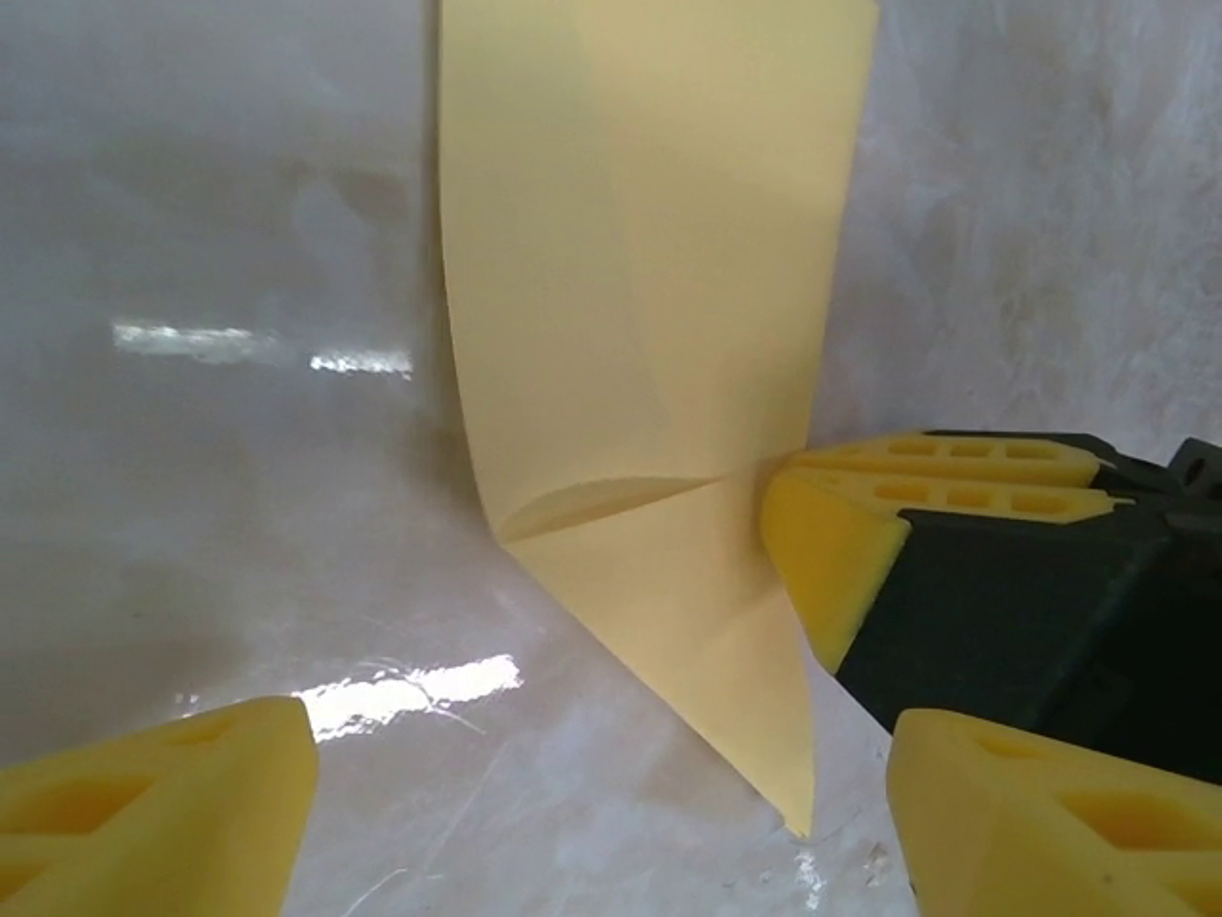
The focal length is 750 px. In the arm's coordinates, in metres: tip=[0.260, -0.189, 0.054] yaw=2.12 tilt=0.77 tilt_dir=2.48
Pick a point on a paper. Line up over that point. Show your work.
Paper: pixel (650, 287)
Going straight down, the gripper lands at: (436, 633)
Offset right in the image ≈ 0.046 m
Offset up in the image ≈ 0.056 m
Image right, in the arm's axes = (cos(yaw), sin(yaw)) = (cos(2.12), sin(2.12)) = (-0.522, 0.853)
Image up, in the arm's axes = (-sin(yaw), cos(yaw)) = (-0.853, -0.522)
Move = offset right × image right + offset up × image up = 0.046 × (-0.522, 0.853) + 0.056 × (-0.853, -0.522) = (-0.072, 0.010) m
Target = tip + move = (0.260, -0.189) + (-0.072, 0.010) = (0.188, -0.179) m
Length of the move = √((-0.072)² + 0.010²) = 0.073 m
Lined up before the move (within 0.02 m)? 0.073 ≥ 0.02, so no
